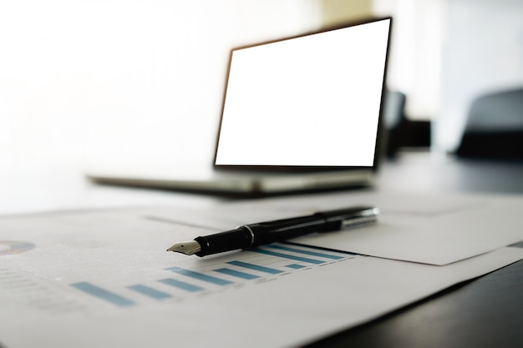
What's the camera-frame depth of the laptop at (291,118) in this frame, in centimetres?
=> 98.0
